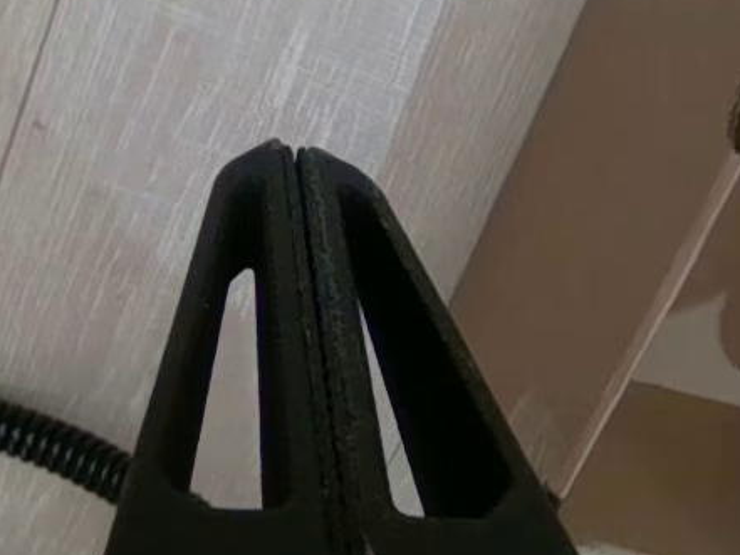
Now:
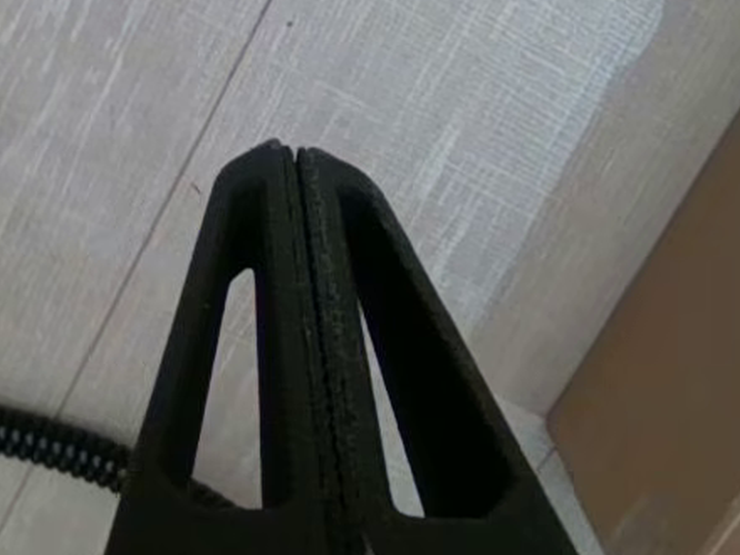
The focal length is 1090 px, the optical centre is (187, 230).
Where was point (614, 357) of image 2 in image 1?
[493, 255]
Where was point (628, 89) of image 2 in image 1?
out of view
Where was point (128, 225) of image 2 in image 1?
out of view
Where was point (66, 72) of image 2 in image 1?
out of view
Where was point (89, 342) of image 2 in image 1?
out of view
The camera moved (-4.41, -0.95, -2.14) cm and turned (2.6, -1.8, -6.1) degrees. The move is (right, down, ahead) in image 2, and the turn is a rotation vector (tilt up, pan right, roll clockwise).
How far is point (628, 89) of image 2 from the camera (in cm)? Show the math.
In image 1: out of view, so can't triangulate
Depth ≈ 42.2 cm
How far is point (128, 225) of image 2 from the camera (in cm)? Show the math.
In image 1: out of view, so can't triangulate
Depth ≈ 45.3 cm
